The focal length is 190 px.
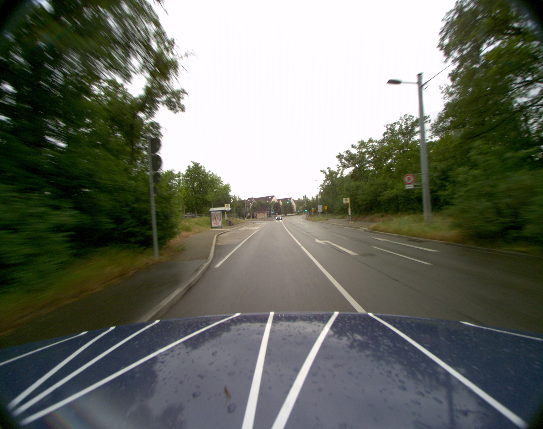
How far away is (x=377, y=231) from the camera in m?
13.6

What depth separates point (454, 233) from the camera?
7997mm

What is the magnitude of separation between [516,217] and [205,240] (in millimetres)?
15198

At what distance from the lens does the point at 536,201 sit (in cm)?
621

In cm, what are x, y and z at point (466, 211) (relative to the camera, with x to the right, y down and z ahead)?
(761, -22, 749)

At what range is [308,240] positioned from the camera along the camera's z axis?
11.9 meters

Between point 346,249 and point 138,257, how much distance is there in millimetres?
8542

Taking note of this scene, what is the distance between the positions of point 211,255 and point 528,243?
33.6 ft

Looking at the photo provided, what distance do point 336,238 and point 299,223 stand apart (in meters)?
19.7

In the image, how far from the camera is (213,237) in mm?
15168

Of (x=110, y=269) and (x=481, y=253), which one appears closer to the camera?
(x=110, y=269)

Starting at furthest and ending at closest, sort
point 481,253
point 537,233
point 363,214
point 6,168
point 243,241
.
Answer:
1. point 363,214
2. point 243,241
3. point 481,253
4. point 537,233
5. point 6,168

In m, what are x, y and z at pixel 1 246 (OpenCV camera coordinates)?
(-4.32, 0.47, 3.04)

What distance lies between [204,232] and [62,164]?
642 inches

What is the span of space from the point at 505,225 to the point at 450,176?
45.4 ft

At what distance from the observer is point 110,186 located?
591 centimetres

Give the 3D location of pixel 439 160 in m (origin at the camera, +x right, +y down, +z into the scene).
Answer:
(15.76, -5.28, 17.97)

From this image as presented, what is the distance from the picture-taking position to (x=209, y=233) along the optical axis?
18418 millimetres

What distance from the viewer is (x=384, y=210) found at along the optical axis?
85.9 feet

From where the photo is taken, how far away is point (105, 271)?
4725 millimetres

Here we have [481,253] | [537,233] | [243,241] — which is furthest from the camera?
[243,241]

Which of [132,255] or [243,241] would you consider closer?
[132,255]

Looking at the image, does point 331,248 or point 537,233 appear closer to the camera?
point 537,233
